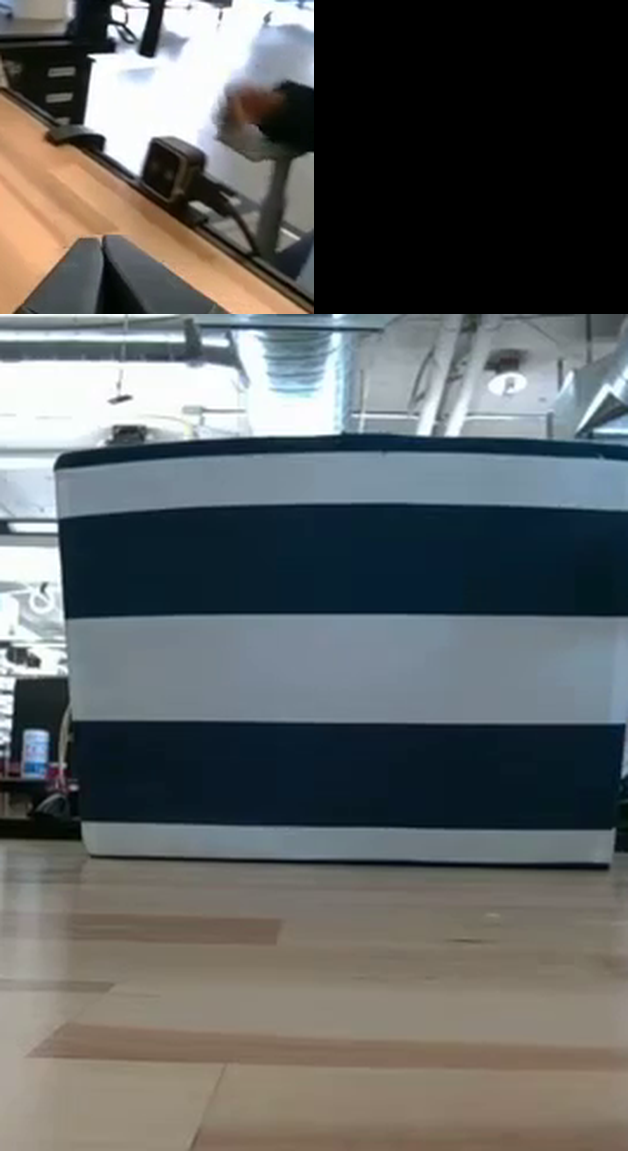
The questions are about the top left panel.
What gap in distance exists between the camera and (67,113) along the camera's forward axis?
37.26 inches

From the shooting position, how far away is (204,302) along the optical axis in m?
0.078

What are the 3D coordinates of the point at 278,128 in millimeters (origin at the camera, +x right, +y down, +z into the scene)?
(138, -33, 690)

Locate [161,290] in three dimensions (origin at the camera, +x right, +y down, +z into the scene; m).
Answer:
(0.000, 0.019, 0.080)

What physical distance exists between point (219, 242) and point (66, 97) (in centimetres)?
54.3

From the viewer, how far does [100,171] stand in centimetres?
54.3

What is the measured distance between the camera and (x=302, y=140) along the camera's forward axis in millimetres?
696

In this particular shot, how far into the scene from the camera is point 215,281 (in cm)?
41.1

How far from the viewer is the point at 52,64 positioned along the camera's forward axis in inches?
35.13

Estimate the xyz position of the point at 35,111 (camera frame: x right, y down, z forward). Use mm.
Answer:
(-146, -55, 654)

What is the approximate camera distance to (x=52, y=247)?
1.338 ft

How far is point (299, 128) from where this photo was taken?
0.690 metres

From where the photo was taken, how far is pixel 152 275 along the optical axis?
86 mm
